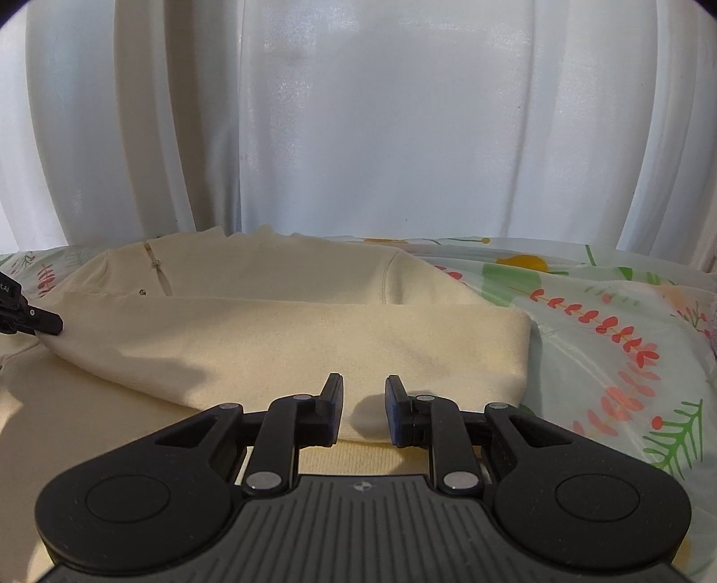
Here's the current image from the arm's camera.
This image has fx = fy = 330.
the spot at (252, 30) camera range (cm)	24.6
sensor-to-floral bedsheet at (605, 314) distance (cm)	23.1
